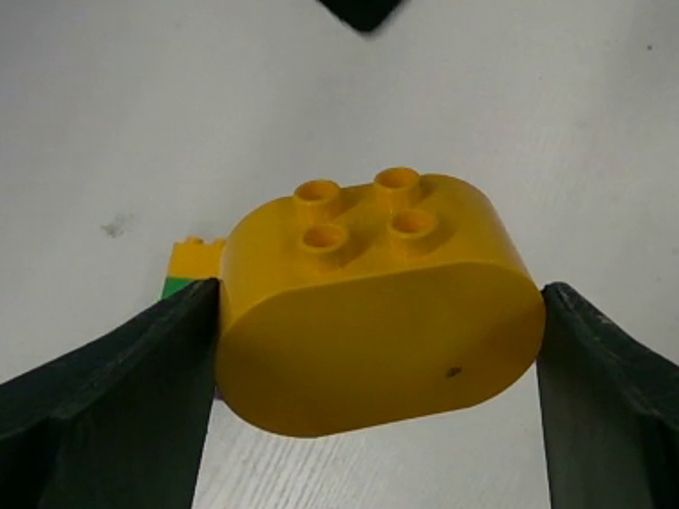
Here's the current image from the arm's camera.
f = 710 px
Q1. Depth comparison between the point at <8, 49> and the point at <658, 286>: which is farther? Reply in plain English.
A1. Out of the point at <8, 49> and the point at <658, 286>, the one further from the camera is the point at <8, 49>.

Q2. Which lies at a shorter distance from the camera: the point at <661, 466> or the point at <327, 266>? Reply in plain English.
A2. Between the point at <661, 466> and the point at <327, 266>, the one that comes first in depth is the point at <661, 466>.

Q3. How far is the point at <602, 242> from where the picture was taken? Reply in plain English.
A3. The camera depth at the point at <602, 242> is 352 millimeters.

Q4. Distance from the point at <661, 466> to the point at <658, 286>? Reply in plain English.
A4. The Euclidean distance from the point at <658, 286> to the point at <661, 466> measures 295 millimeters.

